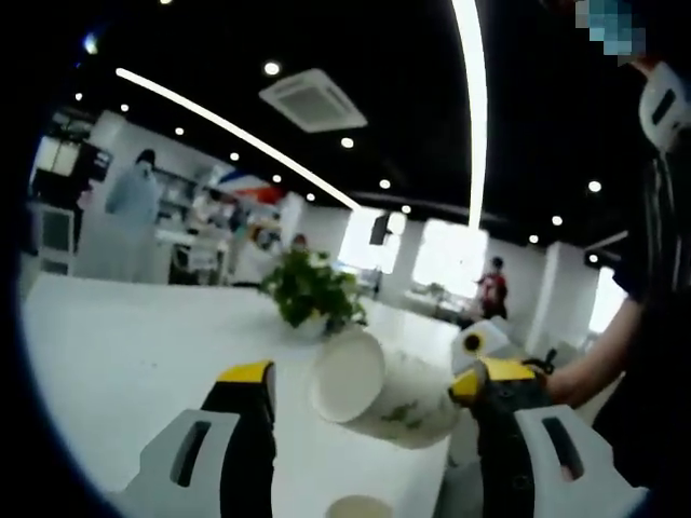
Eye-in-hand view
Operator: I'm checking: the spot at pixel (317,280) further than 0.4 m from the camera?
Robot: Yes
Operator: I'm trying to tell which is farther from the camera, the spot at pixel (444,267) or the spot at pixel (231,299).
Robot: The spot at pixel (444,267)
Operator: The spot at pixel (278,195) to the spot at pixel (337,250), how far (m)?
Robot: 2.22 m
Operator: Which has more distance from the camera: the spot at pixel (460,139) or the spot at pixel (487,227)?
Robot: The spot at pixel (487,227)
Operator: Straight-line distance, the spot at pixel (487,227) to the spot at pixel (460,139) (m)?
Robot: 3.06 m
Operator: How much distance lies between the spot at pixel (317,280) and the spot at pixel (231,299), point to point (m)?
Robot: 0.53 m
Operator: Check whether the distance from the camera to the spot at pixel (278,195) is below 3 m.
Robot: No
Operator: From where this photo was taken, how far away is the spot at pixel (337,250) (m)?
Robot: 5.94 m
